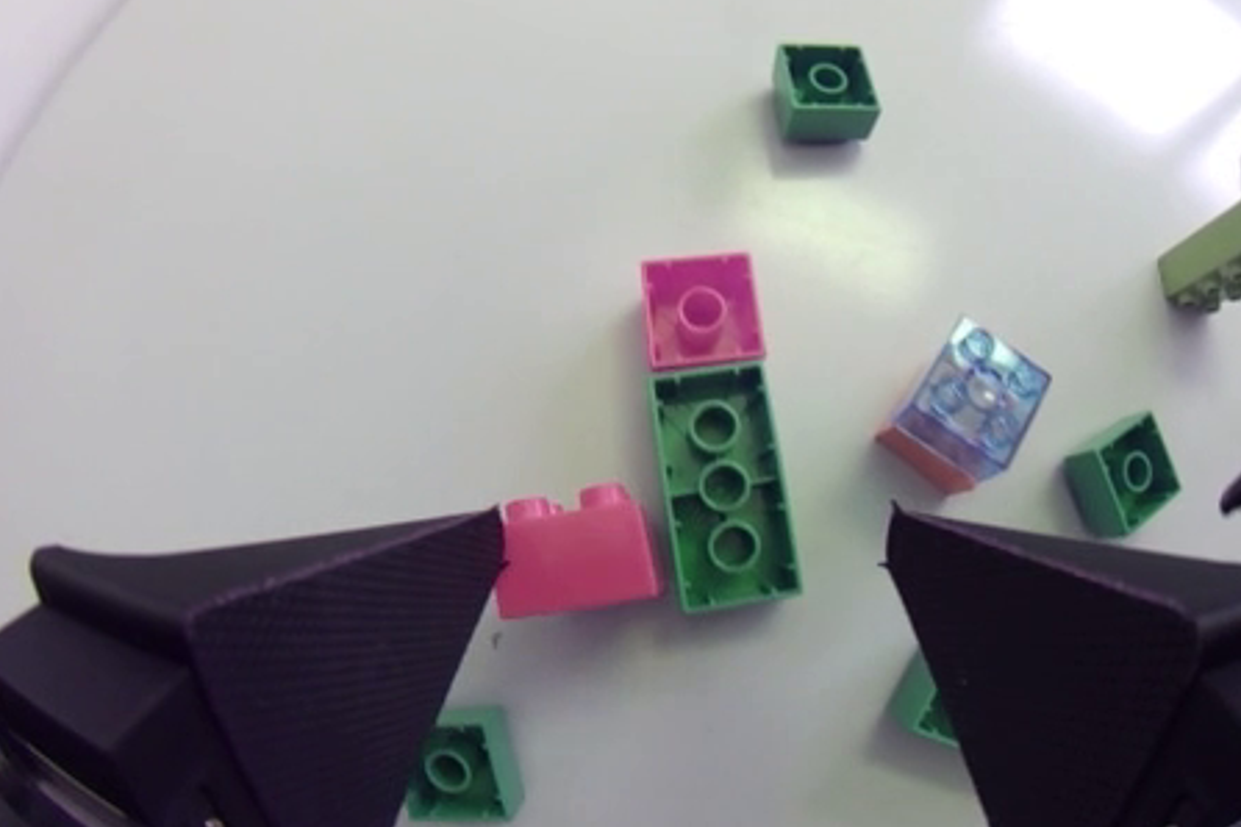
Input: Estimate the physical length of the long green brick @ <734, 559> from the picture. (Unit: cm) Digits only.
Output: 6.3
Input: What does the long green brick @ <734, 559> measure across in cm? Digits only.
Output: 3.0
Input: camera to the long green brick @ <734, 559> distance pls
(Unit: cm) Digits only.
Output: 15.8
